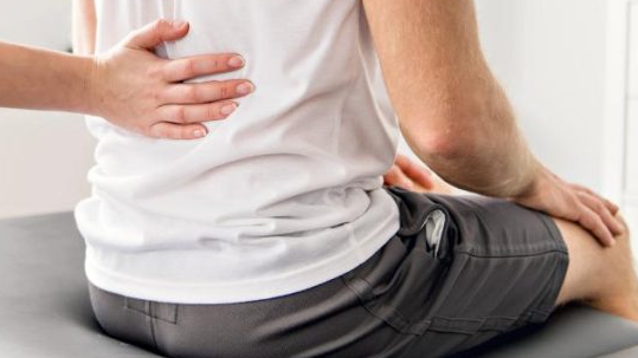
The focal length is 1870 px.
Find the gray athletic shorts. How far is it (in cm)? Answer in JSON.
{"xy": [377, 298], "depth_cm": 187.5}
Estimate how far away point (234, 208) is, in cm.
187.0
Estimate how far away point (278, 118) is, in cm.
186.8
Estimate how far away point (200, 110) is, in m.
1.875
